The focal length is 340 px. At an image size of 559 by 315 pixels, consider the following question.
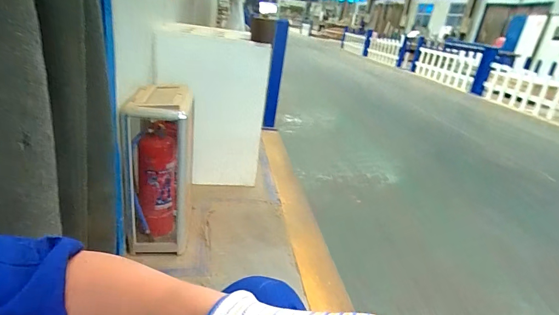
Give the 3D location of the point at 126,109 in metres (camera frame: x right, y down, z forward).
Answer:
(-0.512, -0.161, 1.134)

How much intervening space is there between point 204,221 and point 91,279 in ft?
4.285

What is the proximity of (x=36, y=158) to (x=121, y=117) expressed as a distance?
2.464 ft

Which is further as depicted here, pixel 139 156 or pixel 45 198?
pixel 139 156

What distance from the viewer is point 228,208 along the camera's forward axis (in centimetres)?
170.0

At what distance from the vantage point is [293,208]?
185.2 centimetres

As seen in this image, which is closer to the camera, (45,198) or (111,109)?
(45,198)

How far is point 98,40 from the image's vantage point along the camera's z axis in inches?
32.15

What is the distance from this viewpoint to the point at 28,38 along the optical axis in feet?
1.176

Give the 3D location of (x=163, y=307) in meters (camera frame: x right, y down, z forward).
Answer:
(-0.082, 0.106, 0.239)

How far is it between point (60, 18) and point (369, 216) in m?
1.927

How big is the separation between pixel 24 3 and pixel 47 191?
0.210 m

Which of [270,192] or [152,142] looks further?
[270,192]

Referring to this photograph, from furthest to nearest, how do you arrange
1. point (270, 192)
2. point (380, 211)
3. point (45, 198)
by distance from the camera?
point (380, 211), point (270, 192), point (45, 198)

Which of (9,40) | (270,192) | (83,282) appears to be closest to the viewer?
(83,282)

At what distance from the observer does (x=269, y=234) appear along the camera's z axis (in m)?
1.635

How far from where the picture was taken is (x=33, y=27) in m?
0.366

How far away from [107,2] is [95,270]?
2.712ft

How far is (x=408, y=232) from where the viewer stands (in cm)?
209.3

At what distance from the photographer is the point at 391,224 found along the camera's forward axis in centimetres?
213.6

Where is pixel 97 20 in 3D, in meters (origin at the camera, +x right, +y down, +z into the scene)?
(-0.423, -0.318, 0.787)

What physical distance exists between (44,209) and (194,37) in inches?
58.50

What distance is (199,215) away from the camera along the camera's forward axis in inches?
62.08
